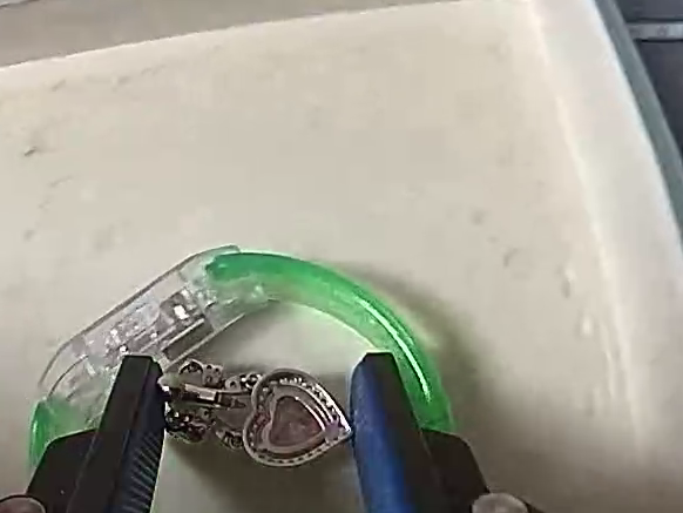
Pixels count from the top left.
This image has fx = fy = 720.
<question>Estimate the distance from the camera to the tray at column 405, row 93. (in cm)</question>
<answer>approximately 16.0 cm</answer>
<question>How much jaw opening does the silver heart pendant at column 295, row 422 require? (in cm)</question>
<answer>approximately 1.8 cm</answer>
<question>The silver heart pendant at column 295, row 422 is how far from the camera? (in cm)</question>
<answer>approximately 12.4 cm</answer>
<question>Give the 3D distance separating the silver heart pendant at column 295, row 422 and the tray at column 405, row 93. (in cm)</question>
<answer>approximately 7.7 cm</answer>
